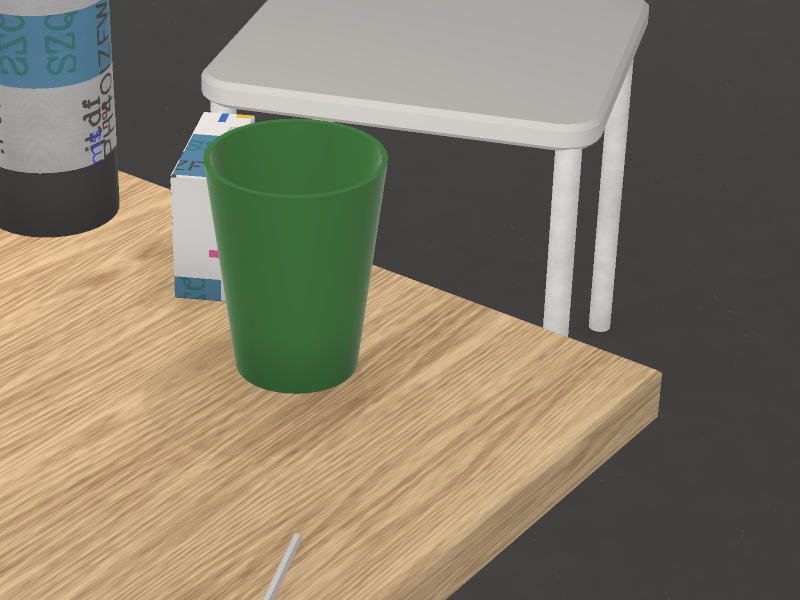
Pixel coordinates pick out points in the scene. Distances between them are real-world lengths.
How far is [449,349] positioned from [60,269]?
0.734ft

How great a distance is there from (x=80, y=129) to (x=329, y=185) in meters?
0.17

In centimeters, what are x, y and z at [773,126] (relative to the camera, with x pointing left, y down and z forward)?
(-60.1, -27.9, 313.5)

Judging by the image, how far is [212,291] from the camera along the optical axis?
3.377 feet

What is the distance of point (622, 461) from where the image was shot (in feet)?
7.51

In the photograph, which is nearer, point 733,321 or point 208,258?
point 208,258

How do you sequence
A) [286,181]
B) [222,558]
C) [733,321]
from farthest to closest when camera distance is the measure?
[733,321]
[286,181]
[222,558]

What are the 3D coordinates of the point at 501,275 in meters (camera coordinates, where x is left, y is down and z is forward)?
(-0.140, -0.034, 2.679)

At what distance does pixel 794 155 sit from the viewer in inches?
119.71

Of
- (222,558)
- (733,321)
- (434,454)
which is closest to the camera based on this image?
(222,558)

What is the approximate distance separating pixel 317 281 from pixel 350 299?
2.6 cm

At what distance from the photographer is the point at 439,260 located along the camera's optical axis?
8.901 feet

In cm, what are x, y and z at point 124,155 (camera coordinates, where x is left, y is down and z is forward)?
(42.2, -22.2, 298.6)

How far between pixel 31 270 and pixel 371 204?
0.778 feet

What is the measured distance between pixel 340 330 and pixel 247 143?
10.3 centimetres

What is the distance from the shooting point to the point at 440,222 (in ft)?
9.23

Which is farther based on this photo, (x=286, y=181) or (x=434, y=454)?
(x=286, y=181)

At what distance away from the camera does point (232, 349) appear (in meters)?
0.99

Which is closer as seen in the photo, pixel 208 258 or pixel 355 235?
pixel 355 235

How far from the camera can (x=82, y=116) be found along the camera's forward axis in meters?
1.06

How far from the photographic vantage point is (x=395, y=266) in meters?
2.69

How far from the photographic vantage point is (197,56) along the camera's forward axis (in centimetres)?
333.5

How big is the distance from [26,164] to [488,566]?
1.14 metres
